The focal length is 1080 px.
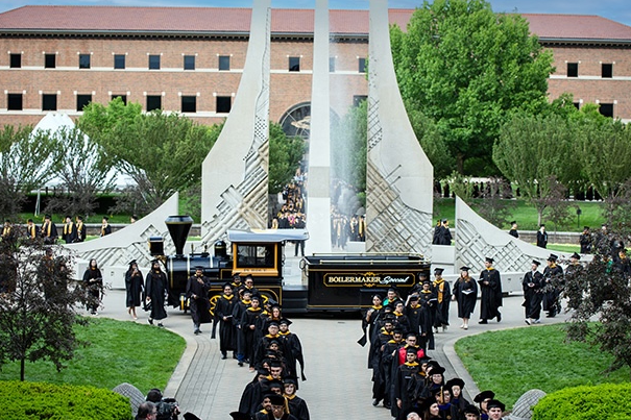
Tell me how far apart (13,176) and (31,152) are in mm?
2024

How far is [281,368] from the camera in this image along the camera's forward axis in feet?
43.9

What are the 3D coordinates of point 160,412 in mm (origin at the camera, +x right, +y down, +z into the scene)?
(-1814, 2361, 12580)

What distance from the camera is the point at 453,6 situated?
6225cm

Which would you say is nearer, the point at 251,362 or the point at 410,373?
the point at 410,373

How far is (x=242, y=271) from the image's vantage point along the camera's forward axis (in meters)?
24.4

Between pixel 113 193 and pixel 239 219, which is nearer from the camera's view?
pixel 239 219

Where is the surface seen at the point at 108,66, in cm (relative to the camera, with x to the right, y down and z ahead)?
(-1440, -1004, 7551)

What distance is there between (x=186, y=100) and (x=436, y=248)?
41.7 meters

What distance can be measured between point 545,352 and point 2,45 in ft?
206

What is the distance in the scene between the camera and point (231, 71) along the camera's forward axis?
76.0 m

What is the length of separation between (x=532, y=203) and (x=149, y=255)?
25898mm

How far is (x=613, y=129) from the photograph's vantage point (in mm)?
53493

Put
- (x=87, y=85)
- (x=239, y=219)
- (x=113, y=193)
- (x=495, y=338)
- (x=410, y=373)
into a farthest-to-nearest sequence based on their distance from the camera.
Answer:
(x=87, y=85) → (x=113, y=193) → (x=239, y=219) → (x=495, y=338) → (x=410, y=373)

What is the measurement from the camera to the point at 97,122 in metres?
66.5

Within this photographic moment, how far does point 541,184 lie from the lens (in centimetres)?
5022

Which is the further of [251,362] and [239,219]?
[239,219]

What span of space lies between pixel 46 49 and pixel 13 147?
90.2 ft

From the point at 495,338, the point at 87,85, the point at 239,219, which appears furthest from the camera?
the point at 87,85

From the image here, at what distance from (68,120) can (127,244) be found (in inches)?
1122

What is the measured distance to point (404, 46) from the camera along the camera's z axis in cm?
6283

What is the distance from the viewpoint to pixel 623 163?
4978cm

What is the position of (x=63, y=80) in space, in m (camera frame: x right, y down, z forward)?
(-17.57, -9.00, 75.39)
